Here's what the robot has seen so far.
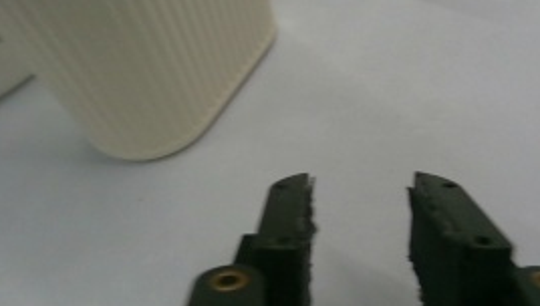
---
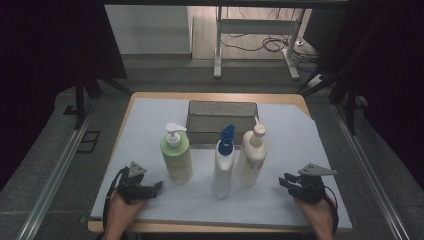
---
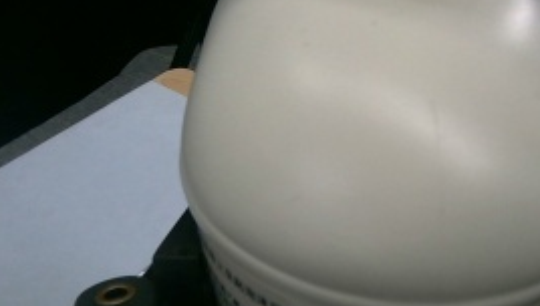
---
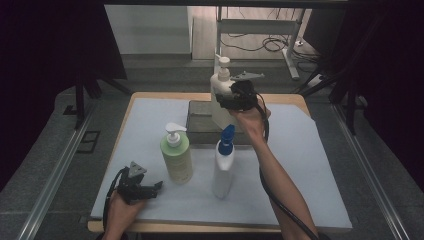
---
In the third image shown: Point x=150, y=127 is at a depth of 46.7 cm.
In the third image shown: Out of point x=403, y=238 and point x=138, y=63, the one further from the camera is point x=138, y=63.
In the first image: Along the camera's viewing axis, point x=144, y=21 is 13.4 cm out.
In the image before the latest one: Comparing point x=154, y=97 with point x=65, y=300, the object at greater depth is point x=154, y=97.
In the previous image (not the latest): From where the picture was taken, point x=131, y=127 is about 46.9 cm away.
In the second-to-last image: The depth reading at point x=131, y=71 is 154.0 cm.
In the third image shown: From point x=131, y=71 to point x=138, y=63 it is 3.4 cm.
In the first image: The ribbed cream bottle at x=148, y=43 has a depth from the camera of 13.8 cm.
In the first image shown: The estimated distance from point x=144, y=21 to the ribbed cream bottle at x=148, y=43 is 0.7 cm.
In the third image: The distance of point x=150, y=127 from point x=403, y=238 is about 43.9 cm.
